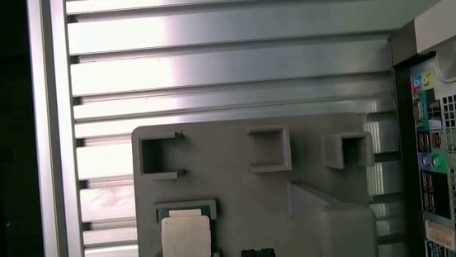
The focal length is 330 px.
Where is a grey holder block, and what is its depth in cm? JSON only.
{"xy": [339, 149], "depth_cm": 26.9}
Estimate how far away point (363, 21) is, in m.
0.317
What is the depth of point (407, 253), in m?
0.311
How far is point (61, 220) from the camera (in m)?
0.308
